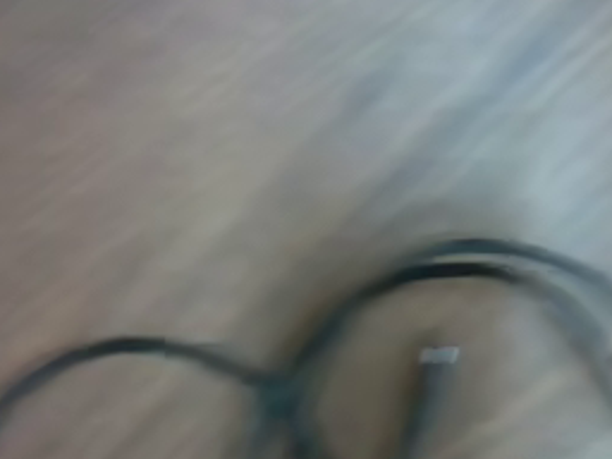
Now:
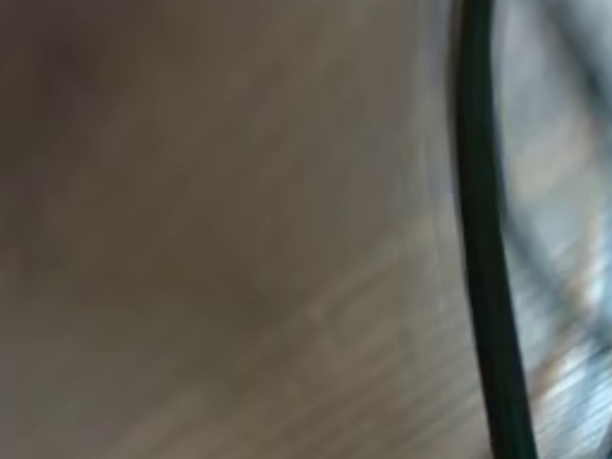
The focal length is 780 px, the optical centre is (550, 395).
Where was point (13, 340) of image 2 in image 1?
out of view
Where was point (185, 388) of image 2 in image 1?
out of view
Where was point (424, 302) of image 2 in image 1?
out of view
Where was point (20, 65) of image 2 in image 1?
out of view
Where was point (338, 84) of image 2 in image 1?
out of view
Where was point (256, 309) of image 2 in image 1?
out of view
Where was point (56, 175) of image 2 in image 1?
out of view
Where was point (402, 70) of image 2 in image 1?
out of view
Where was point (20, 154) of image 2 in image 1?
out of view
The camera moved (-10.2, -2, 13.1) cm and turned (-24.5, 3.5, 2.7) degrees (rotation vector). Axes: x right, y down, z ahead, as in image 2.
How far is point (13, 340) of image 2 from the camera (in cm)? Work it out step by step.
In image 1: out of view, so can't triangulate
Depth ≈ 15.4 cm
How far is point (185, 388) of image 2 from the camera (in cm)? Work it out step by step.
In image 1: out of view, so can't triangulate
Depth ≈ 16.8 cm
